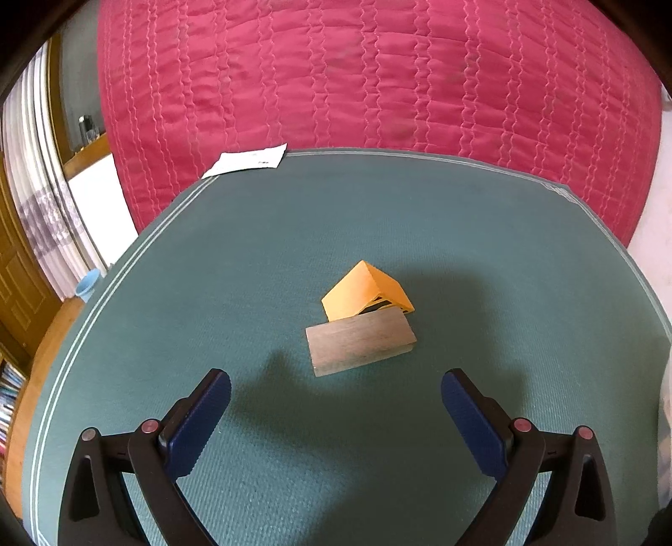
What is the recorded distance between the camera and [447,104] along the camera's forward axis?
37.4 cm

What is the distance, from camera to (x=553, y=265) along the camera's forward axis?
0.659 feet

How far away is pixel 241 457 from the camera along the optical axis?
0.354 ft

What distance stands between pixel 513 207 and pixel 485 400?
0.318m

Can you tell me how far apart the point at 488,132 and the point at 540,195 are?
0.614 ft

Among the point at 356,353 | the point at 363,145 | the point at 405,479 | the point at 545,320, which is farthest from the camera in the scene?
the point at 363,145

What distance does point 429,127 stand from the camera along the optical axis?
1.359 feet

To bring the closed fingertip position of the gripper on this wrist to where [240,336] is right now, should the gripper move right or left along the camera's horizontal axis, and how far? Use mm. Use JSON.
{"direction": "left", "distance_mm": 64}

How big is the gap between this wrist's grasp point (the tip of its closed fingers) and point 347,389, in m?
0.019

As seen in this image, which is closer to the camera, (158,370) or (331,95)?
(158,370)

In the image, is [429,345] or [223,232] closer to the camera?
[429,345]

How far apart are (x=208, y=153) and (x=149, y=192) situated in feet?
0.817

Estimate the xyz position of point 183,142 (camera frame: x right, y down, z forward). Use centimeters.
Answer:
(-36.5, -36.0, 45.3)

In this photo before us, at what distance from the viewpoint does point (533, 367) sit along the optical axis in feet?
0.433

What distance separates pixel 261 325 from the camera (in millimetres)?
167

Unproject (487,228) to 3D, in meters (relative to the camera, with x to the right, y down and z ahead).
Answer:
(0.163, -0.073, 0.242)

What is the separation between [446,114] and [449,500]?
1.878ft

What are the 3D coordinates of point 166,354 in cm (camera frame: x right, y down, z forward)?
(-12.1, 4.2, 15.0)

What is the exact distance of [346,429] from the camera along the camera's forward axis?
119mm

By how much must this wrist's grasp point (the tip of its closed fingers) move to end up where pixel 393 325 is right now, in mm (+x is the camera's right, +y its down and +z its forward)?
(32, -17, 14)

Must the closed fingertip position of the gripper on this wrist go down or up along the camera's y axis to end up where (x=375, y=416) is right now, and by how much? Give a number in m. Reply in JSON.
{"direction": "down", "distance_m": 0.029}

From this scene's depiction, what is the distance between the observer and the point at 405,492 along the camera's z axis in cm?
9.4

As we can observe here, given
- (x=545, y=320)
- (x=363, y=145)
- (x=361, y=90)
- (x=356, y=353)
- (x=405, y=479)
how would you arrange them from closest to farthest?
1. (x=405, y=479)
2. (x=356, y=353)
3. (x=545, y=320)
4. (x=361, y=90)
5. (x=363, y=145)

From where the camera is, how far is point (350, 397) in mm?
132

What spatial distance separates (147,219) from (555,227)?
0.963 metres

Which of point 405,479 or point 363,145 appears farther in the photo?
point 363,145

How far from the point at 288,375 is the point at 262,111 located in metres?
0.518
